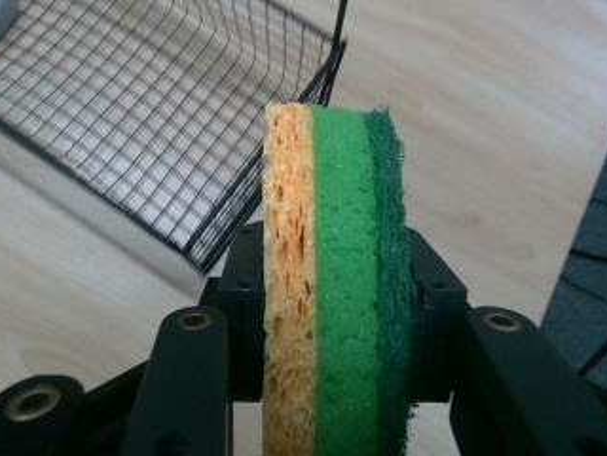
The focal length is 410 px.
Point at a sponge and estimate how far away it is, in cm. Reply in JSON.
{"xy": [336, 392], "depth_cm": 7.0}
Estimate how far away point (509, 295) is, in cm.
26.6
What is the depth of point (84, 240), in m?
0.261
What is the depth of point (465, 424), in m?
0.070
